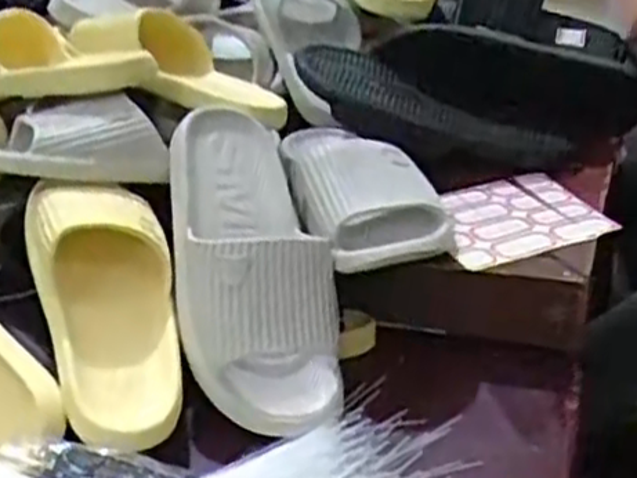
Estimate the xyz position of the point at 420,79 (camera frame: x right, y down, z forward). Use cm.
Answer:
(12.6, -19.7, 110.9)

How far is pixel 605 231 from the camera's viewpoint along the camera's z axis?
0.737 metres

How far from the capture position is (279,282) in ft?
2.172

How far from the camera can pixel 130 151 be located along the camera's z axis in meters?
0.736

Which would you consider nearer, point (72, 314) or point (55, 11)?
point (72, 314)

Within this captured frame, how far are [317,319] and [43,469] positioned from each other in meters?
0.219

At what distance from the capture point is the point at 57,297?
0.651m

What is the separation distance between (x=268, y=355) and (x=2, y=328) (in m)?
0.195

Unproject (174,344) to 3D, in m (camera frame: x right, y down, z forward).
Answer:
(-0.107, 0.079, 0.675)

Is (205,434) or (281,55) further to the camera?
(281,55)

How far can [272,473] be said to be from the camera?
605 mm

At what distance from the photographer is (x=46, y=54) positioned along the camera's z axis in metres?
0.855

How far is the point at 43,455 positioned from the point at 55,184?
0.712 feet

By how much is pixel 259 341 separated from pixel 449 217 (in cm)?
20.4

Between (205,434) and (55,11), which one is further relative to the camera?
(55,11)

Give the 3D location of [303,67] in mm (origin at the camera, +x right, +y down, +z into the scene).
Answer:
(-14, -159, 835)

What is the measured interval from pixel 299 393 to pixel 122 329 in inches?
5.37

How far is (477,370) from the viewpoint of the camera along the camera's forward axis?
780mm

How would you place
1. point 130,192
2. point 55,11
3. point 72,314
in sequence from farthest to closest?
point 55,11 > point 130,192 > point 72,314

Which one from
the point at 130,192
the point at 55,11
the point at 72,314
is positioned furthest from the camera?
the point at 55,11

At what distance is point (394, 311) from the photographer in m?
0.733

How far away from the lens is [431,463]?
62.3 cm

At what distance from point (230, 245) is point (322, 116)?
276 millimetres
